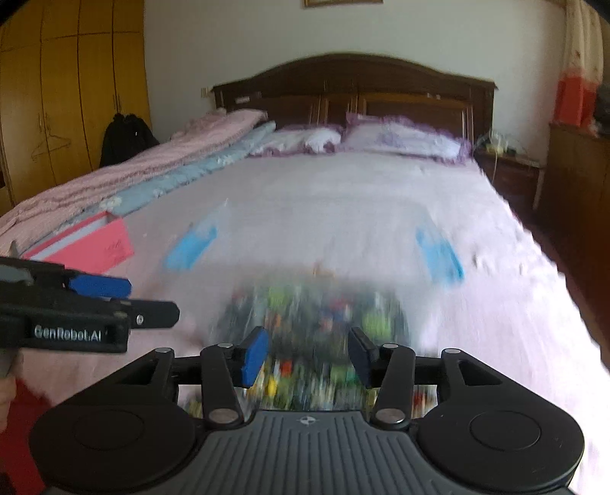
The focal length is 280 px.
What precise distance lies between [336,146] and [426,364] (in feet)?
5.195

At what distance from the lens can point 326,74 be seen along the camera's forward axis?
1.630 m

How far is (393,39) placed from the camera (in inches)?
53.90

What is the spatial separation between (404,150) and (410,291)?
1231mm

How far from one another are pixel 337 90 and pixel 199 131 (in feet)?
3.147

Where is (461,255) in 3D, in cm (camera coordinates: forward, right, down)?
(49.5, 29.7, -2.0)

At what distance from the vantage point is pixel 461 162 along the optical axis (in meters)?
1.264

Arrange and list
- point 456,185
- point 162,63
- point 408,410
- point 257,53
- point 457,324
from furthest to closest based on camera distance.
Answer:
point 162,63 → point 257,53 → point 456,185 → point 457,324 → point 408,410

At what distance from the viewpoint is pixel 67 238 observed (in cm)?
51.1

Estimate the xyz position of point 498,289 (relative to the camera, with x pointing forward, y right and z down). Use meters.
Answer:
(0.393, 0.314, 0.039)

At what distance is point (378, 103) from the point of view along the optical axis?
158.5cm

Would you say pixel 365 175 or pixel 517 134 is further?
pixel 517 134

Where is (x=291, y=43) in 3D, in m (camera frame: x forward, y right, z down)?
(1.597, -0.122, -1.612)

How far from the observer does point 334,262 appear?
0.499m

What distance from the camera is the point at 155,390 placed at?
0.060 meters

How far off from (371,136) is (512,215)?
1.053m

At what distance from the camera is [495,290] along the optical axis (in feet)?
1.284

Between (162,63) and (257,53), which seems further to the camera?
(162,63)

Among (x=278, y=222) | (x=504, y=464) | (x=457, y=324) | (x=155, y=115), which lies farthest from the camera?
(x=155, y=115)

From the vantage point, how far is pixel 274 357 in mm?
294

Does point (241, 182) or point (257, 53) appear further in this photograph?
point (257, 53)

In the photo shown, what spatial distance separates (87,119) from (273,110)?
170.3 cm

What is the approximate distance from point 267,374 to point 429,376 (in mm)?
227
